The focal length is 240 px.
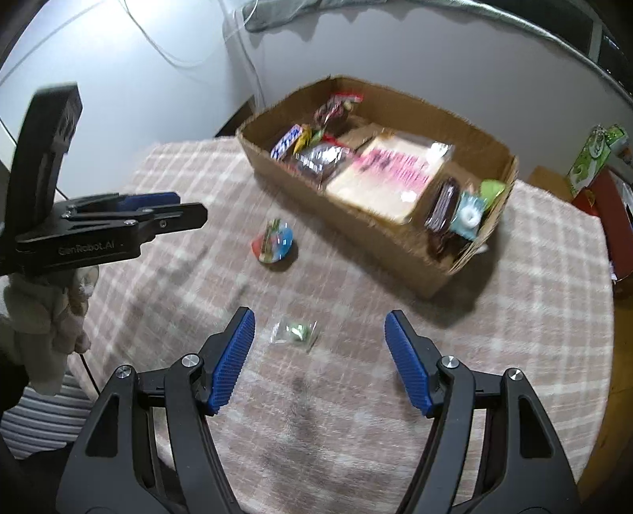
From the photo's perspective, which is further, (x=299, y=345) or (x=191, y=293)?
(x=191, y=293)

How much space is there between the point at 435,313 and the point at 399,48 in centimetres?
61.5

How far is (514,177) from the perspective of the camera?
14.7 centimetres

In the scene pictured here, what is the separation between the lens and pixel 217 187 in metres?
0.29

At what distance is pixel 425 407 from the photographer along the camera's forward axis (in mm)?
62

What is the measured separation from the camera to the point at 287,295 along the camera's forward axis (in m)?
0.21

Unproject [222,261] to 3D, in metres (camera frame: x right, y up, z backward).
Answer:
(-0.096, -0.005, -0.237)

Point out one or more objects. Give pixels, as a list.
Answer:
- plush toy (47,317)
- small clear wrapped green candy (295,331)

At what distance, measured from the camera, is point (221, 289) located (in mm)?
224

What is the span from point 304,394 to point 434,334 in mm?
113

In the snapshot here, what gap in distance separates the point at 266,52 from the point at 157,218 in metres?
0.70

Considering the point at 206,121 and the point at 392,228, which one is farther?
the point at 206,121

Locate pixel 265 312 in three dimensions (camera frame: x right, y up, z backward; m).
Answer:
(-0.044, -0.048, -0.206)

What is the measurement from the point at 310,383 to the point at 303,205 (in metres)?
0.17

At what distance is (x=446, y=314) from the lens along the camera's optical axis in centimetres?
17.8

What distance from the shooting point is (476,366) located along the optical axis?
0.15m

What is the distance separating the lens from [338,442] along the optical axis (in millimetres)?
146

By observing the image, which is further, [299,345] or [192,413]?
[299,345]
